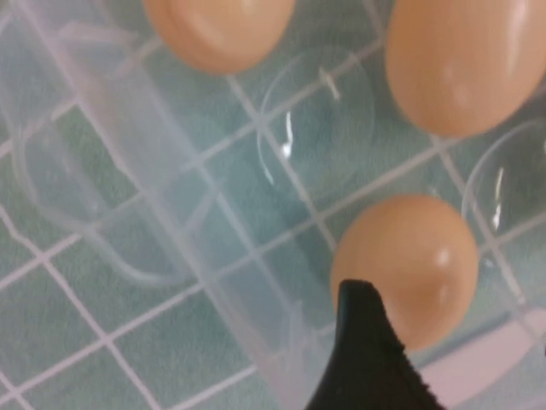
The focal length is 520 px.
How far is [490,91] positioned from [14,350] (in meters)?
0.187

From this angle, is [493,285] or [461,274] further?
[493,285]

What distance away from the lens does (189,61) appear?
139 mm

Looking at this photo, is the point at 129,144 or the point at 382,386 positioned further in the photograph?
the point at 129,144

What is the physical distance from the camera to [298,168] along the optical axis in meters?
0.174

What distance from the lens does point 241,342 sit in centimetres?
18.9

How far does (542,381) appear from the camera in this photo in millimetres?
187

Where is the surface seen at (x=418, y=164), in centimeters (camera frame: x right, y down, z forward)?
(5.0, -1.6, 17.2)

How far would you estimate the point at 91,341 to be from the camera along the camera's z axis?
196 mm

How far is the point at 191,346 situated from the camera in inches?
7.56

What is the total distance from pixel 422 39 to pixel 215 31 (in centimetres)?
5.2

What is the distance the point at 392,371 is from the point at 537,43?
0.094 m

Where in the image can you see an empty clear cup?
[315,120]

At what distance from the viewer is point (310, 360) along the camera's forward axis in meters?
0.188

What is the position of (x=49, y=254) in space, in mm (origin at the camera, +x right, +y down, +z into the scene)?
(-79, 16, 187)

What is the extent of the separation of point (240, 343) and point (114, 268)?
5.3 cm

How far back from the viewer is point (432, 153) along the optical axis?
0.171 m

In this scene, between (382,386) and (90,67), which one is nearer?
(382,386)
